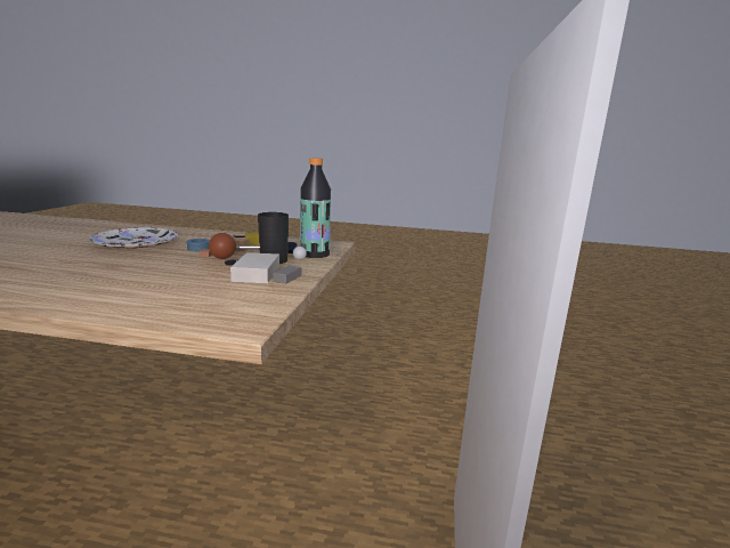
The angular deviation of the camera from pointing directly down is 73 deg.
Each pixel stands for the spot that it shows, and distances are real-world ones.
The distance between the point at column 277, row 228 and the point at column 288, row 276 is 14 cm.
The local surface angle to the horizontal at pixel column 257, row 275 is 90 deg.
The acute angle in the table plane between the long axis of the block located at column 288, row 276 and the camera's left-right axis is 69 deg.
